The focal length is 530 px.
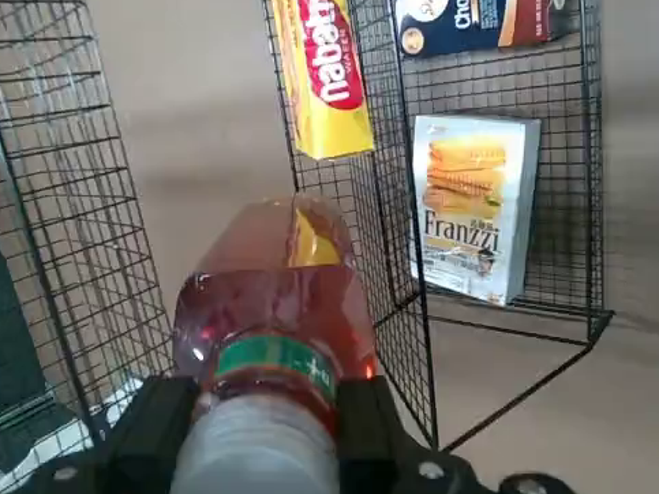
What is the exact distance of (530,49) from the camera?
1.427ft

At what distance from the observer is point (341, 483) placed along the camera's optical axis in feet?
0.36

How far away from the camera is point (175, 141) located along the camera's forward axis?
0.78 metres

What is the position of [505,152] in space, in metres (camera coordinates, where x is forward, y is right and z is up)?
(0.426, 0.140, 0.076)

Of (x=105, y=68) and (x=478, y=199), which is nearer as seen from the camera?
(x=478, y=199)

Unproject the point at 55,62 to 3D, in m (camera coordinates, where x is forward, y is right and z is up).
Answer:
(0.948, -0.514, 0.347)

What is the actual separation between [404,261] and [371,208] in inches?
2.76

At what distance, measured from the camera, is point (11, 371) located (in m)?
1.55

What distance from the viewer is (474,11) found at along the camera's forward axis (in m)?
0.39

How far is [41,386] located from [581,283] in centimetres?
168.4

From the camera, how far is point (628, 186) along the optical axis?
0.43 meters

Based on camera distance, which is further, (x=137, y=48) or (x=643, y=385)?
(x=137, y=48)

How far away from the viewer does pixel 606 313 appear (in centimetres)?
46.8

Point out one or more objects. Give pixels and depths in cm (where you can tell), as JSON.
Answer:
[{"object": "Oriental Leaf beverage", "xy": [276, 296]}, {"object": "long yellow packet", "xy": [317, 23], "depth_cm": 29.3}, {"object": "Franzzi box", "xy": [474, 208], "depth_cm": 45.8}]

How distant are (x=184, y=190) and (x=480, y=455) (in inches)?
21.57

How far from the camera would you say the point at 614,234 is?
0.44 metres

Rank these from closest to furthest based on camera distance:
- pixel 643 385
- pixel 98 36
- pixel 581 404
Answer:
pixel 643 385, pixel 581 404, pixel 98 36

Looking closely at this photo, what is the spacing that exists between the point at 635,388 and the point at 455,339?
0.552ft
